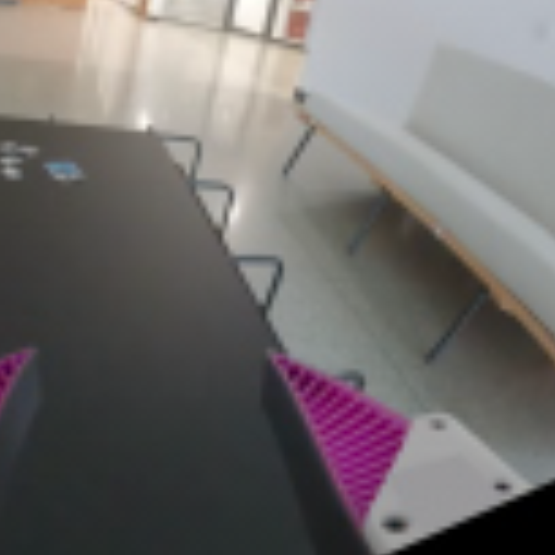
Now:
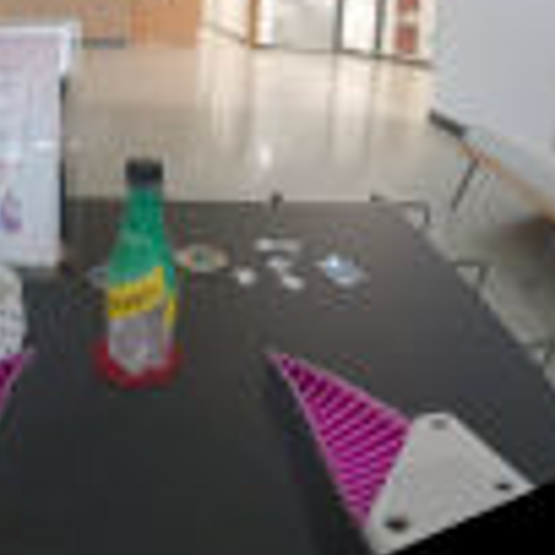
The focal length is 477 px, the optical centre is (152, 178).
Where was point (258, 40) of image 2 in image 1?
[147, 11]
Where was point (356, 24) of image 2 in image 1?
[250, 5]
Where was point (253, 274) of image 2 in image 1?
out of view
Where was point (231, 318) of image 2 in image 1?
out of view
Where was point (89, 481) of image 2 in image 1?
out of view
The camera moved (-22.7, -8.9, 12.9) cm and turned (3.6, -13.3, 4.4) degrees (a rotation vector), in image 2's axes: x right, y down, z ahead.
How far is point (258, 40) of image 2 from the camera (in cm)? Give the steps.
Same point in image 1: (147, 11)
Lens distortion: too large to triangulate
Depth ≈ 636.4 cm
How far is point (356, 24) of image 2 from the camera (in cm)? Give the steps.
Same point in image 1: (250, 5)
Lens distortion: too large to triangulate
Depth ≈ 605.2 cm
